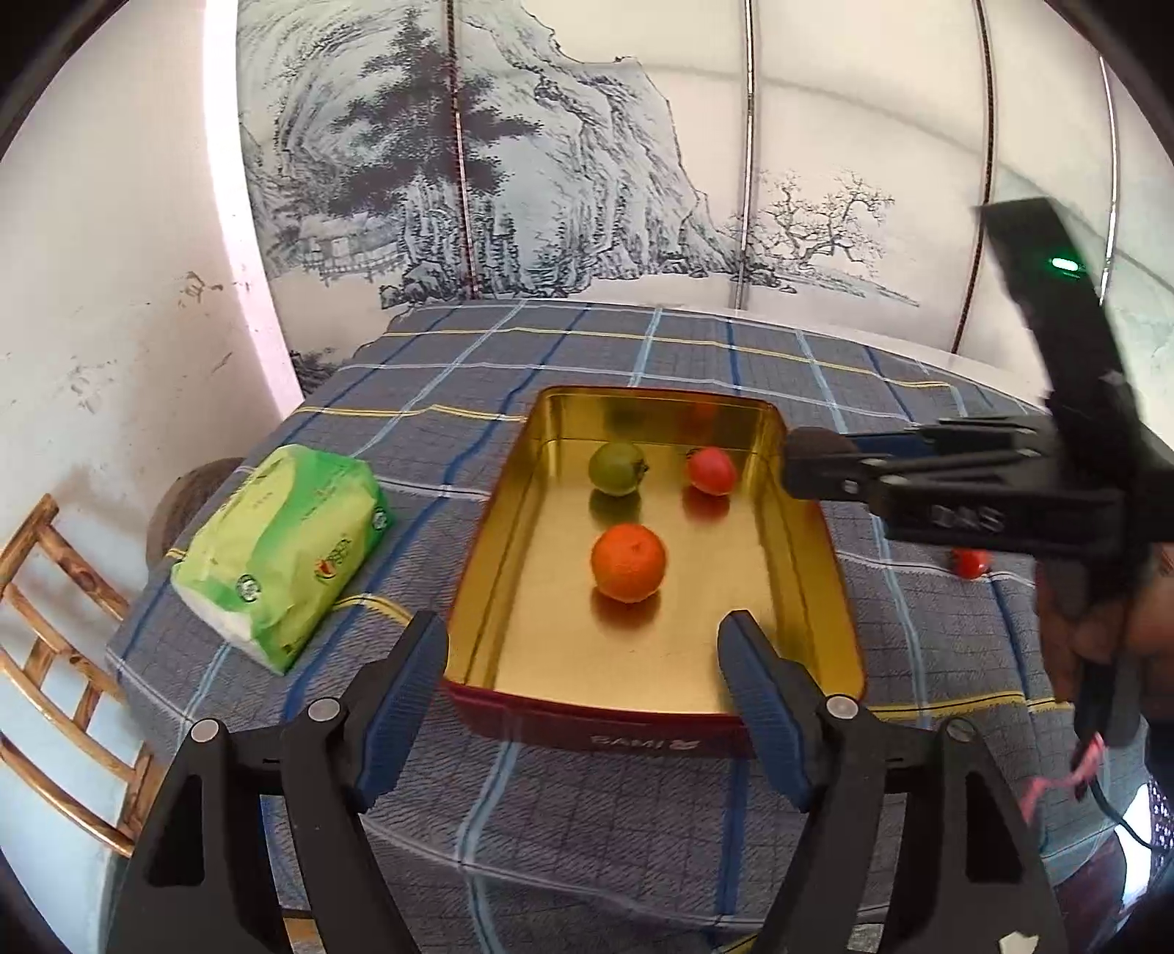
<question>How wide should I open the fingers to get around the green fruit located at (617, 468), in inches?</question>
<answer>1.4</answer>
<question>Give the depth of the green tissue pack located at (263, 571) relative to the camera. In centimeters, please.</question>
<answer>19.5</answer>
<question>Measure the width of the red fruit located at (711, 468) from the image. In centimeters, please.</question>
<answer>3.4</answer>
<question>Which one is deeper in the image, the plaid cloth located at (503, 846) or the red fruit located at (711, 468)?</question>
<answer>red fruit</answer>
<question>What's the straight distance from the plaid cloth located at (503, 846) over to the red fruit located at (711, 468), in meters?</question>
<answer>0.246</answer>
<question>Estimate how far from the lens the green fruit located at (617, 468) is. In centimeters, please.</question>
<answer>28.5</answer>
